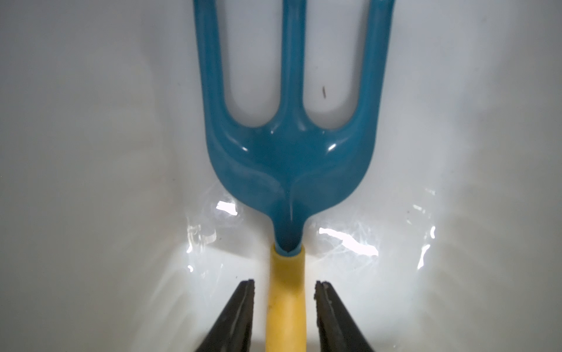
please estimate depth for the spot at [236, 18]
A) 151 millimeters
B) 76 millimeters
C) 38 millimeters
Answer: B
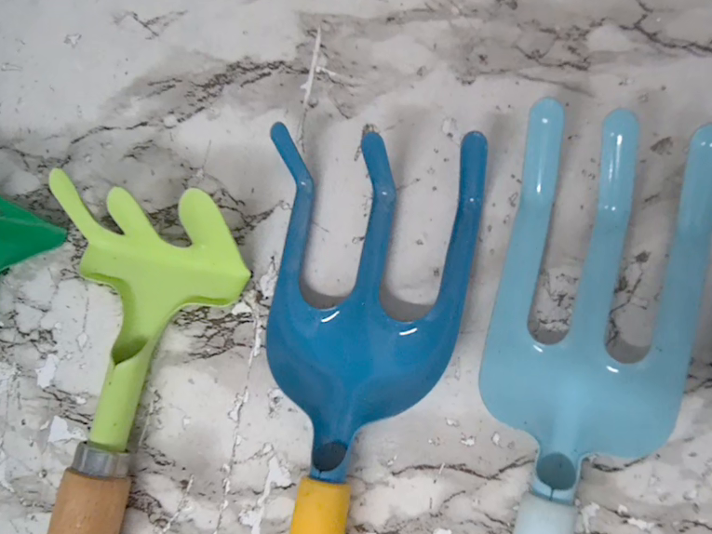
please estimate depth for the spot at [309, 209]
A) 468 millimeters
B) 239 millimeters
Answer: B
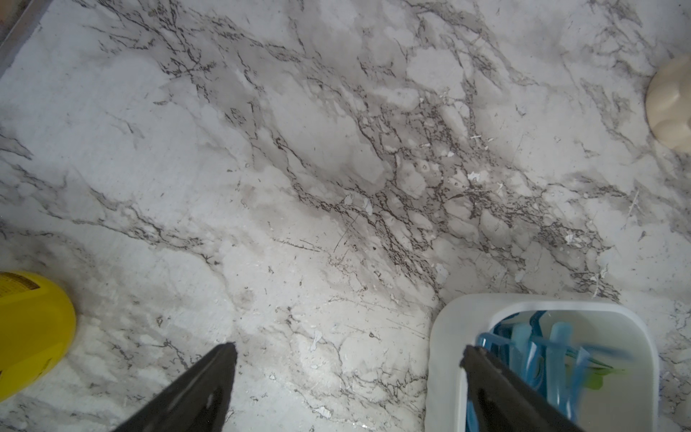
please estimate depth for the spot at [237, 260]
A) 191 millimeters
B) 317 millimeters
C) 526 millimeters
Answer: A
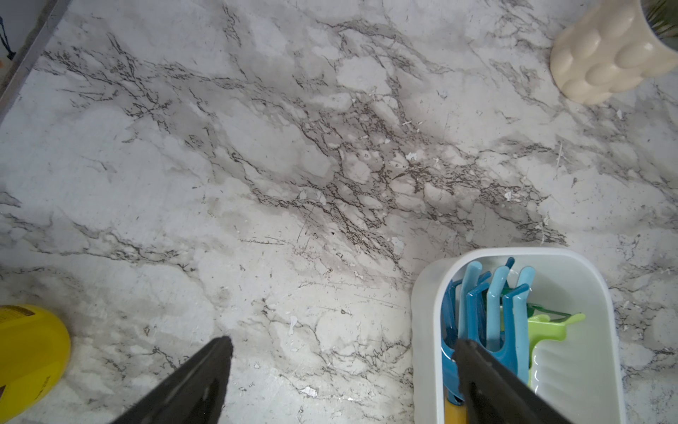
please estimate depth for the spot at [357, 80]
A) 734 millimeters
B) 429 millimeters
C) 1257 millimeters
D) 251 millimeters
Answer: D
